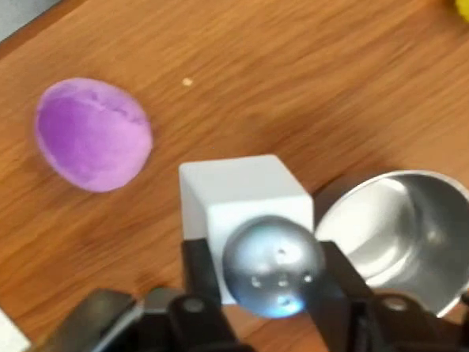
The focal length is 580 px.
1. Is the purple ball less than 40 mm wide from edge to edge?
No.
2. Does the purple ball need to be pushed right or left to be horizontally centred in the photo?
Right.
